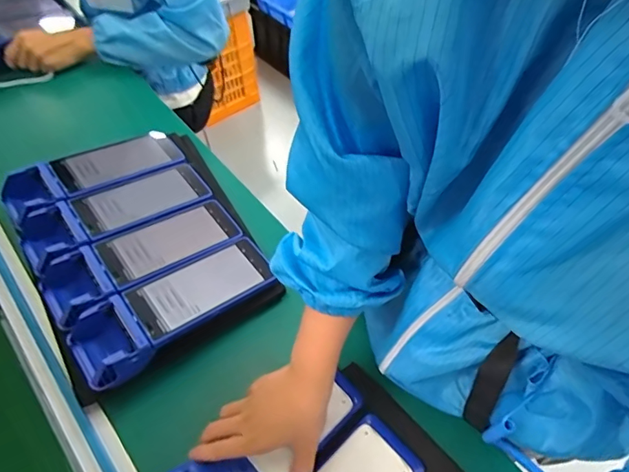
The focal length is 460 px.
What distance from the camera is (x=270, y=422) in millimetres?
428

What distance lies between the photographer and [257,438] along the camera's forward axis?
1.418ft

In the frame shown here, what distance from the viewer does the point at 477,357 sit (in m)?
0.386

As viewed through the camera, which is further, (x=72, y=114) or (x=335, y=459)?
(x=72, y=114)

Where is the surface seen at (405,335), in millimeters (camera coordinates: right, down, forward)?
(85, 92, 423)

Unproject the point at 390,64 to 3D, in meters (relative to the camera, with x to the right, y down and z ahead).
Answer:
(0.034, -0.076, 0.199)

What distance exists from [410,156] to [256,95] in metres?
1.727

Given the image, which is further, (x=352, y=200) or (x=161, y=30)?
(x=161, y=30)

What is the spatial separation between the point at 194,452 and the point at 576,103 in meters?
0.447

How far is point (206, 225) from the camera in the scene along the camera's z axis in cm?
62.7

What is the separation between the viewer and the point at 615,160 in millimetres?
166

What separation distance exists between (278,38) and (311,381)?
1724mm

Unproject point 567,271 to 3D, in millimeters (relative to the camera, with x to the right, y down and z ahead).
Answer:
(126, 18, 217)

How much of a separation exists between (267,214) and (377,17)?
0.541 metres

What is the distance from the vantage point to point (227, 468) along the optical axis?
18.04 inches

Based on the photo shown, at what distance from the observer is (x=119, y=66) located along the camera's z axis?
2.890 feet

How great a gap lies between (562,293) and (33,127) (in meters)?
0.929

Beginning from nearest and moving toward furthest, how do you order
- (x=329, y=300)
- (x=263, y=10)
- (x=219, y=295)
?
(x=329, y=300), (x=219, y=295), (x=263, y=10)

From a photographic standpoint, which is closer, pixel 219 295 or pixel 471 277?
pixel 471 277

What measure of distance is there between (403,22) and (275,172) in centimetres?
155.5

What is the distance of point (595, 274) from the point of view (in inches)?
8.23

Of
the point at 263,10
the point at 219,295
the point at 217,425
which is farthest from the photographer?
the point at 263,10

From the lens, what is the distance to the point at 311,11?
0.319m
